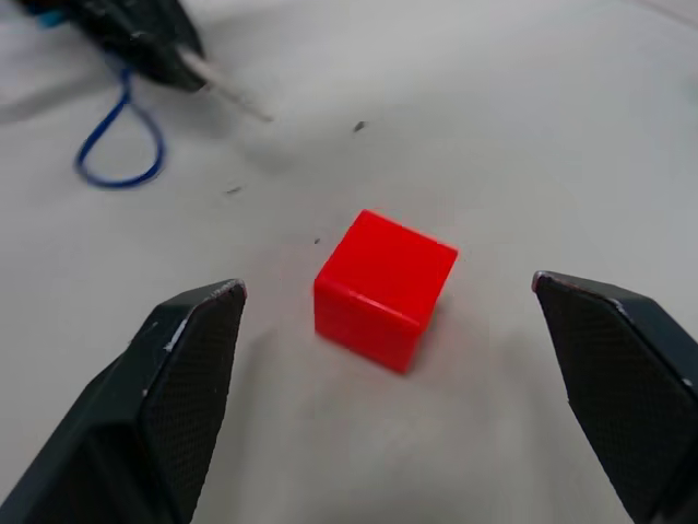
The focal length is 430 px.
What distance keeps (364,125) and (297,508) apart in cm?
13.8

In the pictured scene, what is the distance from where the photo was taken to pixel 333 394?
111mm

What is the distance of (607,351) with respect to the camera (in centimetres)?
7.4

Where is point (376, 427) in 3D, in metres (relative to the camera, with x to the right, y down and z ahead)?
(0.007, 0.041, 0.107)

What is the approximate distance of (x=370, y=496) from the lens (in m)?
0.10

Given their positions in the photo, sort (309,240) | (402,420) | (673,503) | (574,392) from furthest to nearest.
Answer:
(309,240)
(402,420)
(574,392)
(673,503)

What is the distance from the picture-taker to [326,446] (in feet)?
0.33

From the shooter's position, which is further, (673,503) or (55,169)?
(55,169)

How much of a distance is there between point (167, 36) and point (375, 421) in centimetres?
13.1

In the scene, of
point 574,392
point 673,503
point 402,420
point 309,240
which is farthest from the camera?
point 309,240

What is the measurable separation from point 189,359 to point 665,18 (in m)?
0.33

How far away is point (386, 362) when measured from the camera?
0.11 meters

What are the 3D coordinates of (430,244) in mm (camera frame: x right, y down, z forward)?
(20, -4, 107)

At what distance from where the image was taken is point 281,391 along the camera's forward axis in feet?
0.36

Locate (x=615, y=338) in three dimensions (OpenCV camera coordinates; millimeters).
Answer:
(45, 13, 71)

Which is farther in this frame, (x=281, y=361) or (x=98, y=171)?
(x=98, y=171)

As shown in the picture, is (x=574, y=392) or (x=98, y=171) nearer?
(x=574, y=392)

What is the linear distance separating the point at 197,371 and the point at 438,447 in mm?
62

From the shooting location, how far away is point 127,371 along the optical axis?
0.06 meters

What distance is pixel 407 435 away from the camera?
4.16 inches

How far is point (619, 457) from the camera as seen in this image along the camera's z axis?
7.3 cm

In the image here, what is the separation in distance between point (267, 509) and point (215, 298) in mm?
47
